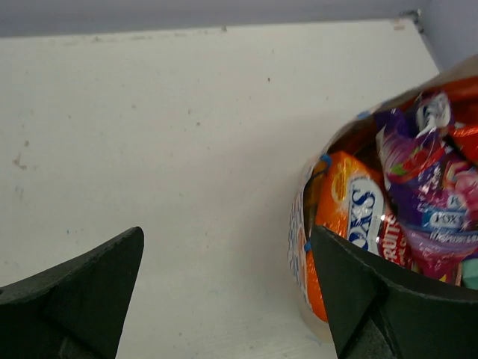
(1) What is the Euclidean distance from the gripper fingertips to the purple packet at <430, 183>? Roughly is fine.
Solution: 0.17 metres.
